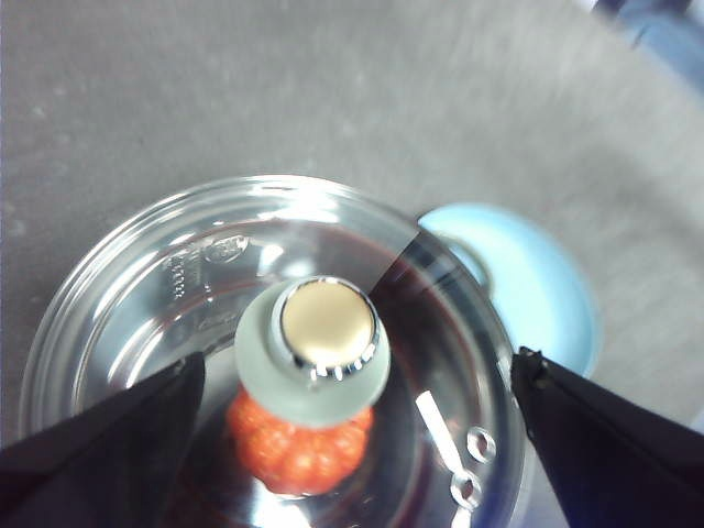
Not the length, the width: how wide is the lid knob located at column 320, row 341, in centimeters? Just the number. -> 6.5
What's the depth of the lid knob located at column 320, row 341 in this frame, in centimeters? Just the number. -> 20.0
